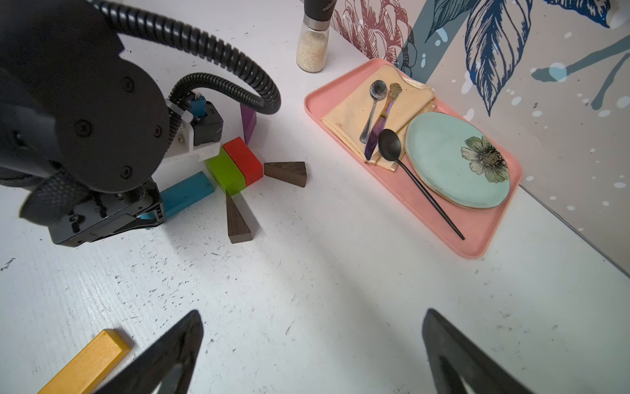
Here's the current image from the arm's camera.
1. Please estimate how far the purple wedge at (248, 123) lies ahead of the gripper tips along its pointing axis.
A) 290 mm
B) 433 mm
A)
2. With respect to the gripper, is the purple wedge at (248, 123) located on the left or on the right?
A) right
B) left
B)
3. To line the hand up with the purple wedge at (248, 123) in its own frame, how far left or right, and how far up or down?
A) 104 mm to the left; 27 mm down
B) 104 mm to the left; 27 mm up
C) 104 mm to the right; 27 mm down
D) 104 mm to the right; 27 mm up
B)
